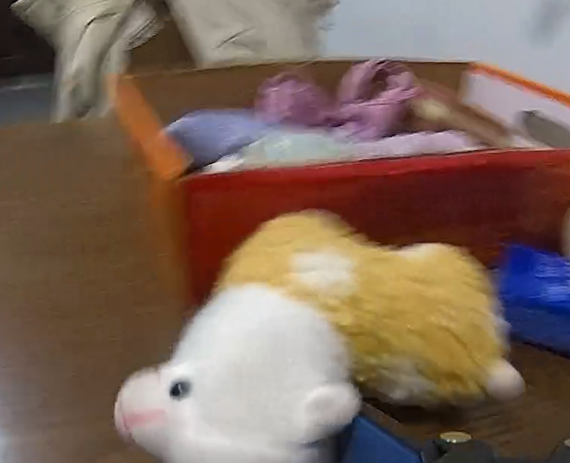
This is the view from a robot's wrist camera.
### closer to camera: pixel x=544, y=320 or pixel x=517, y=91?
pixel x=544, y=320

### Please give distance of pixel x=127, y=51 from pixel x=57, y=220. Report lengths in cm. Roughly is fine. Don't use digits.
seventy-six centimetres

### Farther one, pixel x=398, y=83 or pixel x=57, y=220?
pixel x=398, y=83

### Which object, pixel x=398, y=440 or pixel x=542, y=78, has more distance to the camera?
pixel x=542, y=78

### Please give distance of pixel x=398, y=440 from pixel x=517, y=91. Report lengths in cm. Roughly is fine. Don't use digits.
forty-one centimetres

